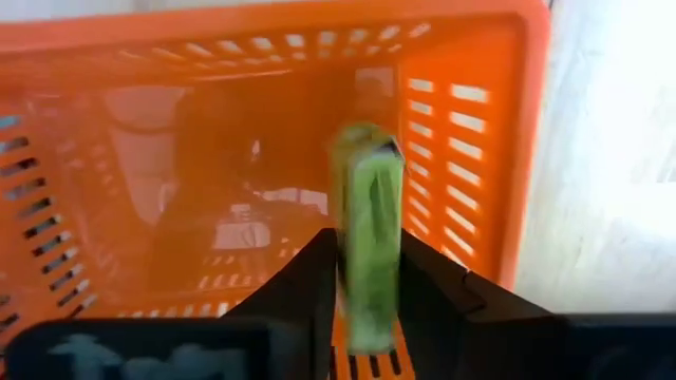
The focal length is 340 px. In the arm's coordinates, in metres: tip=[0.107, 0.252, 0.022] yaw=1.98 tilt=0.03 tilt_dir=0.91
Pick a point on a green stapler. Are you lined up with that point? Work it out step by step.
Green stapler: at (368, 228)
Where the gripper would land: (369, 246)
Gap right in the picture ≈ -0.003 m
Gap up in the picture ≈ 0.020 m
Picture right, in the arm's axes = (cos(yaw), sin(yaw)) = (cos(1.98), sin(1.98)) = (-0.398, 0.917)
Picture up, in the arm's axes = (-sin(yaw), cos(yaw)) = (-0.917, -0.398)
Move = gap right × picture right + gap up × picture up = -0.003 × (-0.398, 0.917) + 0.020 × (-0.917, -0.398) = (-0.017, -0.011) m
Target = tip + move = (0.107, 0.252) + (-0.017, -0.011) = (0.090, 0.241) m
Distance to move = √((-0.017)² + (-0.011)²) = 0.02025 m
Lined up (within 0.02 m)? 0.02025 ≥ 0.02, so no
